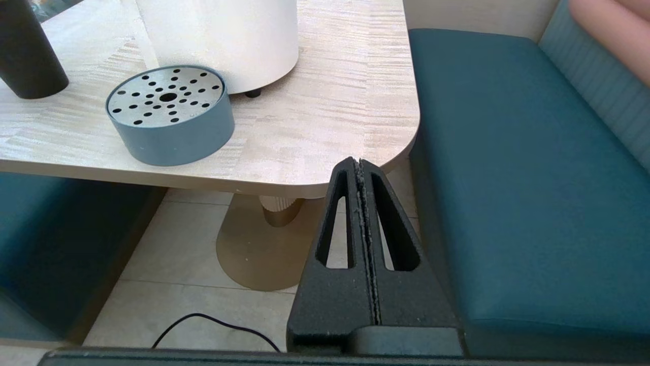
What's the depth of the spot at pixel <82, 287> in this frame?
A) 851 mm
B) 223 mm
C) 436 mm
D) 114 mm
A) 851 mm
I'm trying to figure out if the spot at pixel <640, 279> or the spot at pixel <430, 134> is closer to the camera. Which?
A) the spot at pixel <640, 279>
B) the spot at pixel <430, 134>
A) the spot at pixel <640, 279>
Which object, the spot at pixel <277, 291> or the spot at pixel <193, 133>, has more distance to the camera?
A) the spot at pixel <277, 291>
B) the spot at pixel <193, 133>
A) the spot at pixel <277, 291>
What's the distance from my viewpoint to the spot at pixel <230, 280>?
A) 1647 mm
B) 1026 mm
B) 1026 mm
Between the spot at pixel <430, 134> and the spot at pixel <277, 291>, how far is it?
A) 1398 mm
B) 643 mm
B) 643 mm
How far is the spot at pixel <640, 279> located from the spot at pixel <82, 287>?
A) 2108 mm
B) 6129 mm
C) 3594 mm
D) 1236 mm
D) 1236 mm
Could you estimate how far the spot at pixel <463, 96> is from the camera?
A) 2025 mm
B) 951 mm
B) 951 mm
